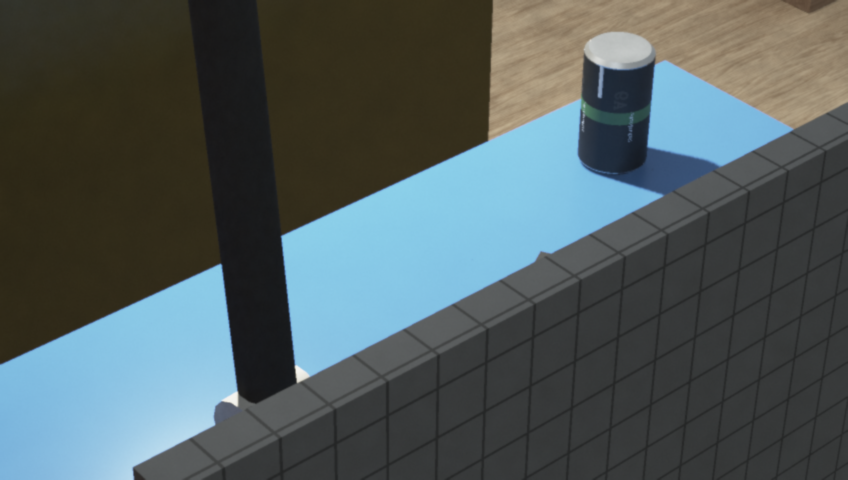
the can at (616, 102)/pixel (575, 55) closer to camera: the can at (616, 102)
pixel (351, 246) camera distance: 1.77 metres
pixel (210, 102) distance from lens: 1.26 metres
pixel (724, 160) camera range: 1.89 metres
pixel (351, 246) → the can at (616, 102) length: 0.28 metres
